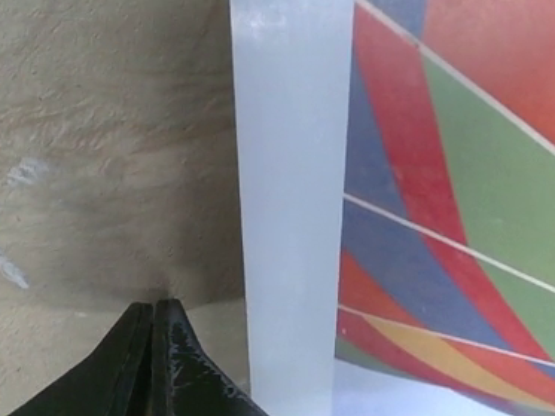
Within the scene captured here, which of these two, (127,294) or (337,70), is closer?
(337,70)

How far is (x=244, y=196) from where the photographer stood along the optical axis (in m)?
0.133

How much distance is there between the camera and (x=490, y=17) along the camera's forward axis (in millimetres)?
120

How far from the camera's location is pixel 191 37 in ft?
0.405

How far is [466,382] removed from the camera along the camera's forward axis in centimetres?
15.8

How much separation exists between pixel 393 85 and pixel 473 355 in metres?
0.069

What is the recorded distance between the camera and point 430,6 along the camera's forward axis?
0.389 ft

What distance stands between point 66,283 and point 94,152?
35 millimetres

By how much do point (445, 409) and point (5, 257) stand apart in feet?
0.368

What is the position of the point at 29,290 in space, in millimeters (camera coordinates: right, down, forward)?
(-59, 20, 146)

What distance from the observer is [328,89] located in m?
0.124

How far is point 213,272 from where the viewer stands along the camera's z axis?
0.150m

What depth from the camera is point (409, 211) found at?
0.137 metres

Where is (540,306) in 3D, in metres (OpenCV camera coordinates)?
(0.057, 0.022, 0.149)

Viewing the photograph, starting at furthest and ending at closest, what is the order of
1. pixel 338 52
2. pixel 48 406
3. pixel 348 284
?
1. pixel 348 284
2. pixel 338 52
3. pixel 48 406

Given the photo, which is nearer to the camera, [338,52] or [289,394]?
[338,52]

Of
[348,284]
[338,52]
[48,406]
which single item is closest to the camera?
[48,406]

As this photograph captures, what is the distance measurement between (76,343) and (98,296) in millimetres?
16

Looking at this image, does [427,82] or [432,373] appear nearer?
[427,82]

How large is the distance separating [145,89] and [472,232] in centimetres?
7.4

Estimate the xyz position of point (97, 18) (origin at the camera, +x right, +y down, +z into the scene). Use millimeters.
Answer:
(-35, -37, 119)

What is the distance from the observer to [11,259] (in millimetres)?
142

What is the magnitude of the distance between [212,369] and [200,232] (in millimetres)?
49
